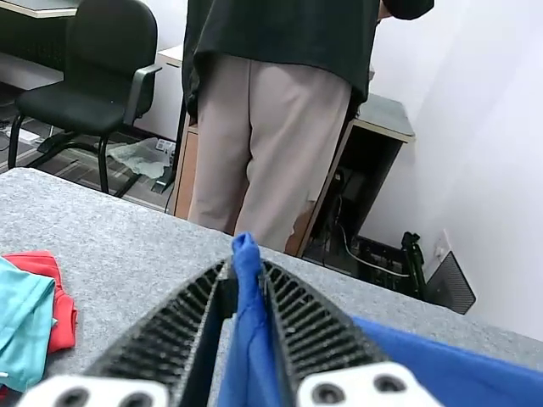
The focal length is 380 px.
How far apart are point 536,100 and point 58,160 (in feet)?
6.456

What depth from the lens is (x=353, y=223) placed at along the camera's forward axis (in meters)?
1.684

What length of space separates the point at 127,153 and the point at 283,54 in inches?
62.61

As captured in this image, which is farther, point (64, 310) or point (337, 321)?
point (64, 310)

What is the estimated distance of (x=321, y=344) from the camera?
89 mm

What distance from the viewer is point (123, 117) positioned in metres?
1.534

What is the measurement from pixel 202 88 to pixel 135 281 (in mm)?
447

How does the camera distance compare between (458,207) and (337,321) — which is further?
(458,207)

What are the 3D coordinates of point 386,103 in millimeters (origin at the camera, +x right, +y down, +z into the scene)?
(494, -379, 1531)

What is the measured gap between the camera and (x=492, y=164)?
117.2 cm

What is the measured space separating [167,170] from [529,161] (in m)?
1.558

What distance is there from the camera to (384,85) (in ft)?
4.995

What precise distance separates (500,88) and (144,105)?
1.258 meters

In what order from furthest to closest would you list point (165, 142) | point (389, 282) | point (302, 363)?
point (165, 142) > point (389, 282) > point (302, 363)

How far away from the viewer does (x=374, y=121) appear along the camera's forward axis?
132.3cm

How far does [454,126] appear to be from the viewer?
1.357 meters

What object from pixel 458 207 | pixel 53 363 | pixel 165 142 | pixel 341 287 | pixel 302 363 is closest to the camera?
pixel 302 363

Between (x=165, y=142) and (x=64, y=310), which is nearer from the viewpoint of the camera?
(x=64, y=310)

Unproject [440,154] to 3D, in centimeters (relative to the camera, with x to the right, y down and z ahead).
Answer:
(65.8, -16.2, 142.3)

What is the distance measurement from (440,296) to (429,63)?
850mm

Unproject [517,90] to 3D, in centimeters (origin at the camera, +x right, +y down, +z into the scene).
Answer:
(71.8, -30.4, 108.3)

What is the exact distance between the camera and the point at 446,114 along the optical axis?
4.547 feet

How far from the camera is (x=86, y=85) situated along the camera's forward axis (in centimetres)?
170.0
